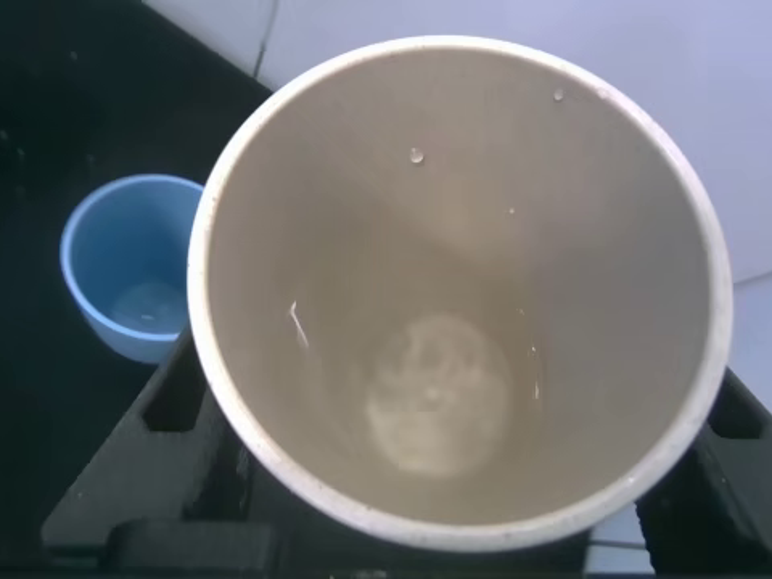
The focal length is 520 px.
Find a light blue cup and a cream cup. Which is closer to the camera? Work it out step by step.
Light blue cup: pixel (134, 290), depth ≈ 30.9 cm
Cream cup: pixel (457, 290), depth ≈ 13.5 cm
Comparison: 13.5 < 30.9
Closer to the camera: cream cup
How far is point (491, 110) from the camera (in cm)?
9.7
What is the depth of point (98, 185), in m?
0.327
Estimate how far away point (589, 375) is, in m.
0.103
